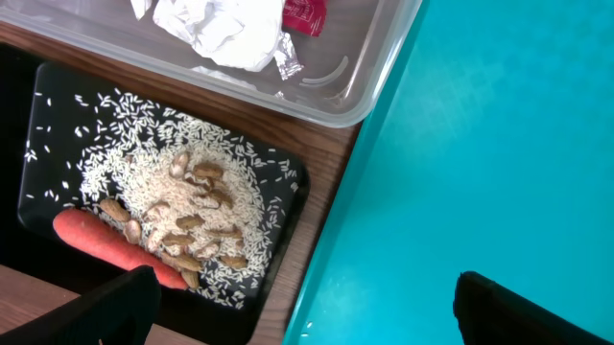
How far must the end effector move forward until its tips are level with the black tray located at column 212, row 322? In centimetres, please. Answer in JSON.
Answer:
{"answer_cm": 13.1}
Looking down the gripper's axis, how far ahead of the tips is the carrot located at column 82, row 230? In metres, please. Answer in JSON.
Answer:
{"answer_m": 0.156}
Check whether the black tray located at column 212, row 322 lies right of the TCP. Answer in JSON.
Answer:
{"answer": false}
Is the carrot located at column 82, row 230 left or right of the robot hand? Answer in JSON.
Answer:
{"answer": "left"}
